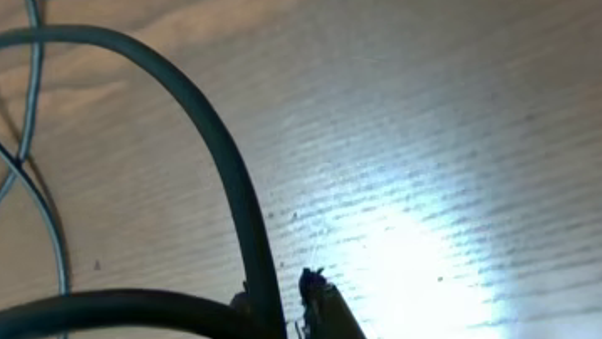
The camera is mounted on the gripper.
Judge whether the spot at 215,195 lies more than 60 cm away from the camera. No.
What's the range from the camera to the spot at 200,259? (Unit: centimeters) Estimated at 27.4 cm.
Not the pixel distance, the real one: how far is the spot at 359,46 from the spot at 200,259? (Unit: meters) The distance is about 0.133 m.
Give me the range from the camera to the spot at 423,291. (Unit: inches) About 9.9 in from the camera.
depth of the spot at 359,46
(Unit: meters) It's 0.217 m away.
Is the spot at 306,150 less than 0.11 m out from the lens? No.
